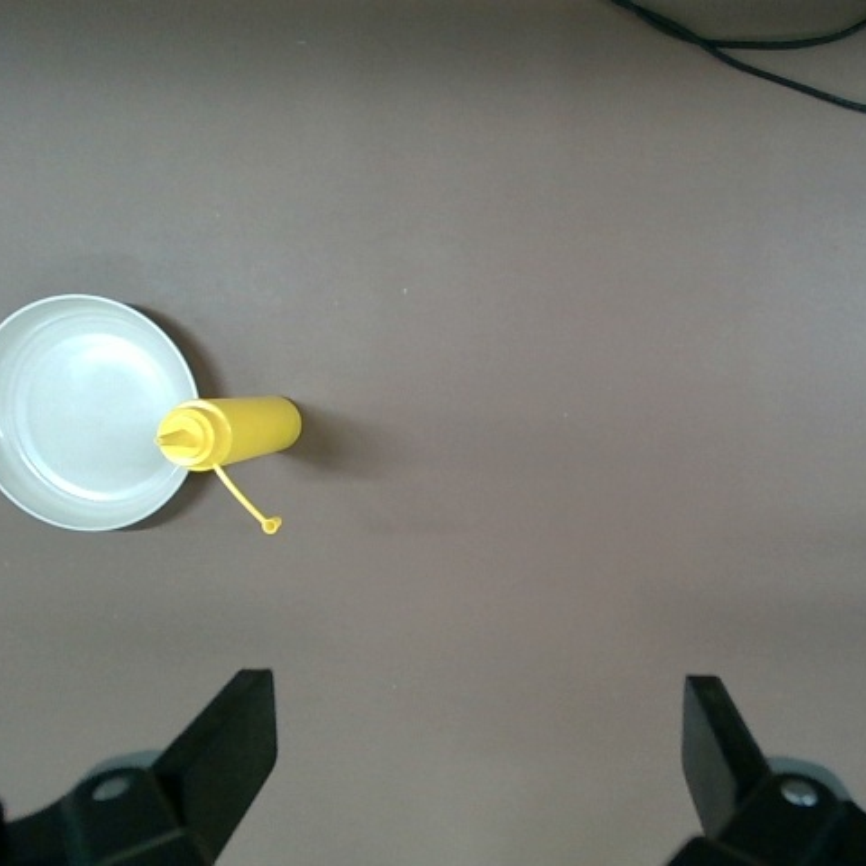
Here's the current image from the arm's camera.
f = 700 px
What is the fingertip distance to the yellow squeeze bottle at (204, 433)? Answer: 0.351 metres
